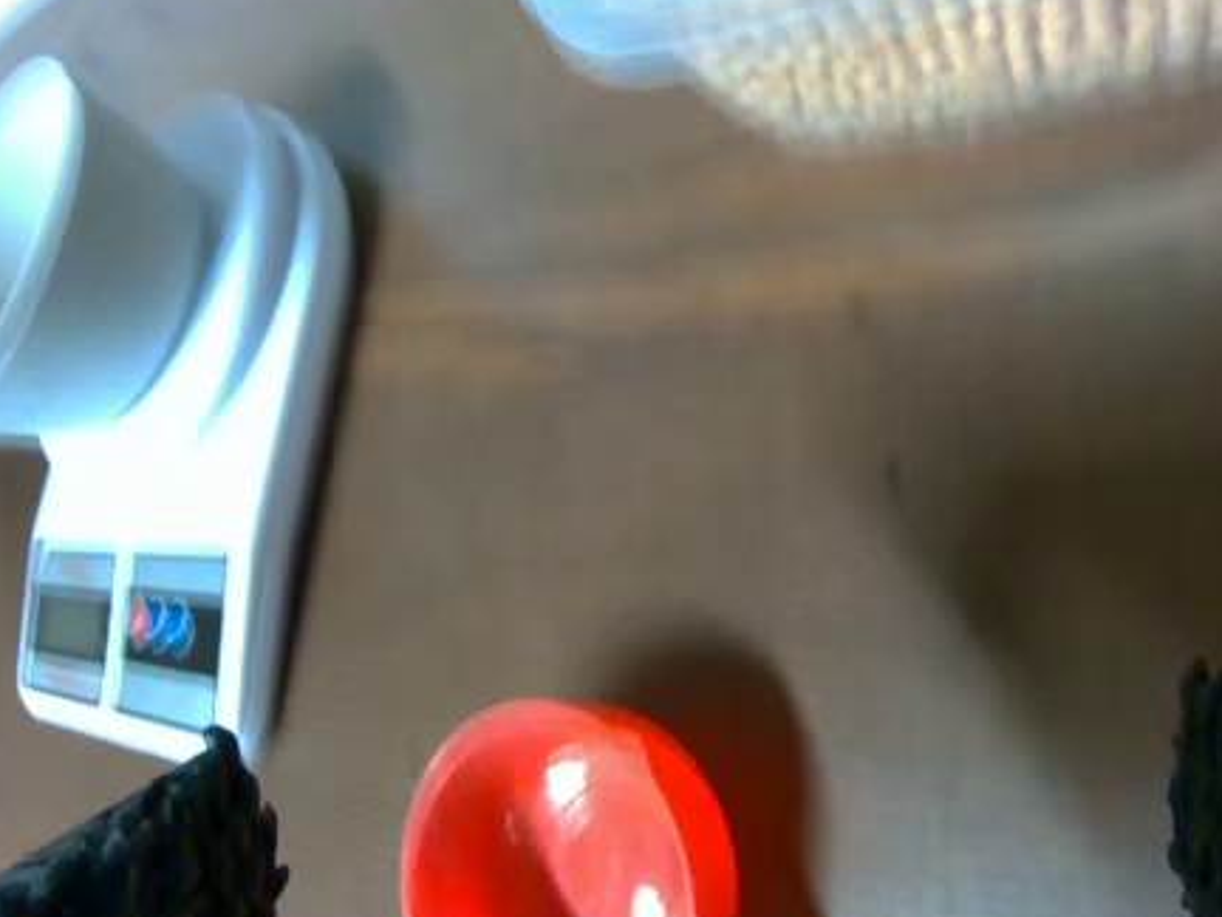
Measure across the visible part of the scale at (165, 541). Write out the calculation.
Actual size ≈ 21.4 cm
Edge pixels: (127, 746), (242, 103)
Size in pixels = √((242 − 127)² + (746 − 103)²) = 653 px
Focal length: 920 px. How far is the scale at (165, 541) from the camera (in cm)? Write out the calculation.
Depth = focal length × actual size / size in pixels = 920 × 21.4 / 653 = 30.2 cm
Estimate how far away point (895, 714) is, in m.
0.167
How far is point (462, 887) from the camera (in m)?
0.181
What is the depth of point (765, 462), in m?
0.197
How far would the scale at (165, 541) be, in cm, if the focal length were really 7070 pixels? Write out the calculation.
Depth = focal length × actual size / size in pixels = 7070 × 21.4 / 653 = 231.7 cm
